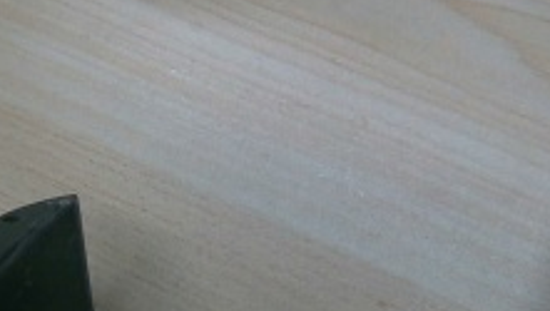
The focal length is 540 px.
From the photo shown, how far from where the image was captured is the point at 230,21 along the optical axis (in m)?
0.131

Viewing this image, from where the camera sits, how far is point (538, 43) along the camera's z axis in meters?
0.124

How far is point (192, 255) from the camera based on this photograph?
10.3 cm

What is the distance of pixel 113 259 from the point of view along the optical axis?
0.337ft

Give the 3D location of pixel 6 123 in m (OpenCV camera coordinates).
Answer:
(-0.058, -0.007, 0.119)

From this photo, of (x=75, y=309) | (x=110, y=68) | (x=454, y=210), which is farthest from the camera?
(x=110, y=68)

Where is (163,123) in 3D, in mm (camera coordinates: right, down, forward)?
(-24, -7, 117)

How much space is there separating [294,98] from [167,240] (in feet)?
0.134

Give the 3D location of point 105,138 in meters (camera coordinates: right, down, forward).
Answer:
(-0.036, -0.004, 0.116)

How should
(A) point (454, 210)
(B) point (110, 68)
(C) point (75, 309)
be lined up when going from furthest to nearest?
(B) point (110, 68) > (A) point (454, 210) > (C) point (75, 309)

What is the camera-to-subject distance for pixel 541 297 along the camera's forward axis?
0.314ft

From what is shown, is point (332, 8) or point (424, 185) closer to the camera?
point (424, 185)

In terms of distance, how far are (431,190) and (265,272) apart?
37mm

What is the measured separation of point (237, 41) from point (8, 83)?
0.052m

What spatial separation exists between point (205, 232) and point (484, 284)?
53mm

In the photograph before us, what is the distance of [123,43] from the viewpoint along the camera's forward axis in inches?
5.07

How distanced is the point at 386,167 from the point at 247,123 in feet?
0.101

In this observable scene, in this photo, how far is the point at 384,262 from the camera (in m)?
0.100

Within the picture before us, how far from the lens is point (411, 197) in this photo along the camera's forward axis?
10.6 cm

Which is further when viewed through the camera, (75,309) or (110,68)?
(110,68)

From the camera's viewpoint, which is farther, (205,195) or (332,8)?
(332,8)

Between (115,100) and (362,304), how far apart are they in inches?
2.69

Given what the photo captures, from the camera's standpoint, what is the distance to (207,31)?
5.09 inches
